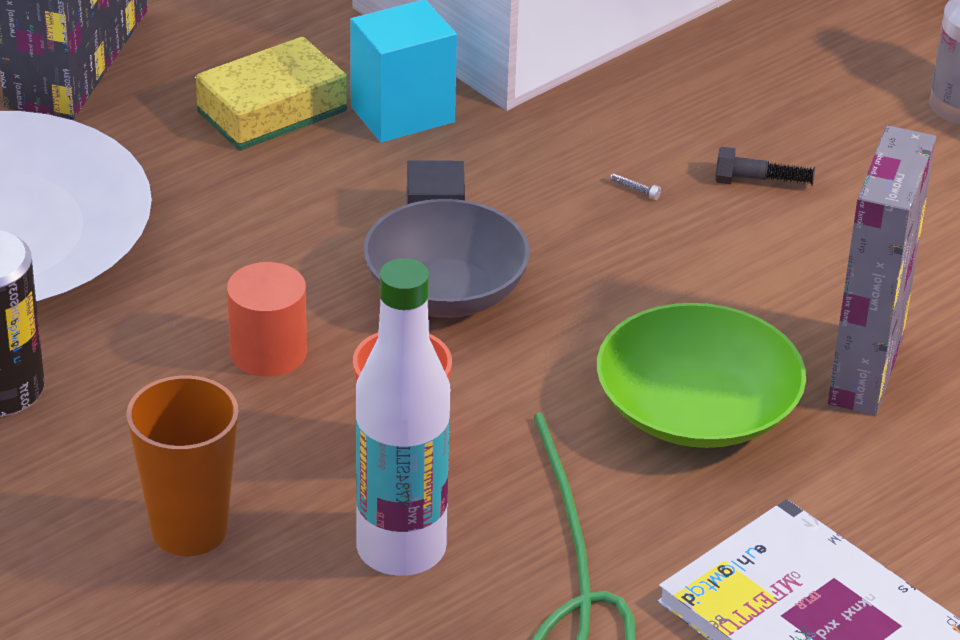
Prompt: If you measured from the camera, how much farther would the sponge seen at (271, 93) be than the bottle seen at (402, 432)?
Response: 0.4 m.

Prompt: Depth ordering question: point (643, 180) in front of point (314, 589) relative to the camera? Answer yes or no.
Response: No.

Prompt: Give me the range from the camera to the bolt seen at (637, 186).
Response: 2.1 m.

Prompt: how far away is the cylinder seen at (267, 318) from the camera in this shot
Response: 1.9 m.

